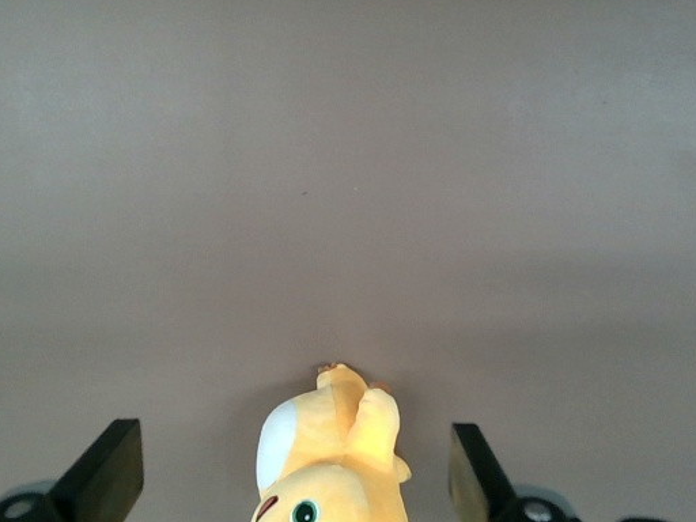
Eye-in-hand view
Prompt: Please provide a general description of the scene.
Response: A yellow plush toy with a white patch and a green eye lies on a plain greyish surface, partly cut off by the bottom edge of the image. Dark gripper fingers are visible on either side of it. The remainder of the surface is largely empty.

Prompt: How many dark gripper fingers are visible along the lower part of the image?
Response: Two dark gripper fingers are visible.

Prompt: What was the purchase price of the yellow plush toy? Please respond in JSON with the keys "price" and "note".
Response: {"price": null, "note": "The purchase price cannot be determined from the photo."}

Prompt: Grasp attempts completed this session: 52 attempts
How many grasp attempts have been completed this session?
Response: A total of 52 attempts have been completed this session.

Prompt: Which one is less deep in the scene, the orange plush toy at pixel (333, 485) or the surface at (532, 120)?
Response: The orange plush toy at pixel (333, 485).

